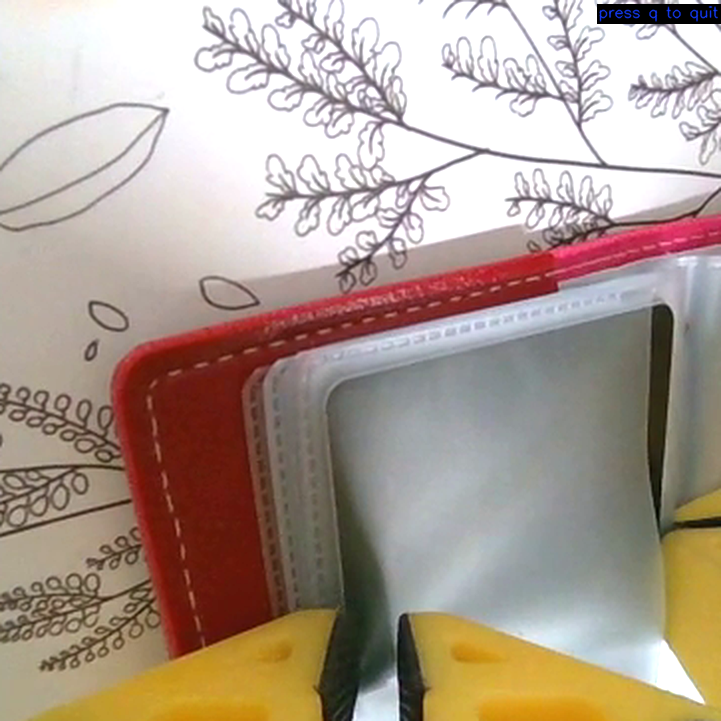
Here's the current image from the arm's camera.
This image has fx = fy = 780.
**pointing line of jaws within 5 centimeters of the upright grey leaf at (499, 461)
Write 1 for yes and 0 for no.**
1

